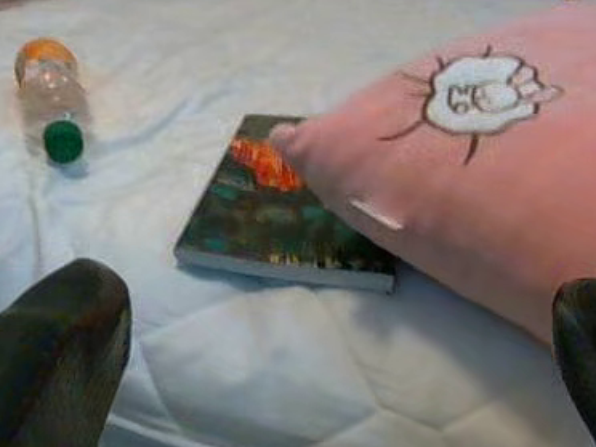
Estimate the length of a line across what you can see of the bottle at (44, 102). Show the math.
Real size ≈ 5.2 cm
Endpoints: (23, 107), (83, 95)
Apparent size = √((83 - 23)² + (107 - 95)²) = 61 px
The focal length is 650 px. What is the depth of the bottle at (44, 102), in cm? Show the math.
Depth = focal length × real size / apparent size = 650 × 5.2 / 61 = 55.4 cm
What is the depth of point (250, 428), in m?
0.380
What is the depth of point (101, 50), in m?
0.768
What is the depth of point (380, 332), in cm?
38.4
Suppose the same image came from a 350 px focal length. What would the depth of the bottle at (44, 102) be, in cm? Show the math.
Depth = focal length × real size / apparent size = 350 × 5.2 / 61 = 29.8 cm
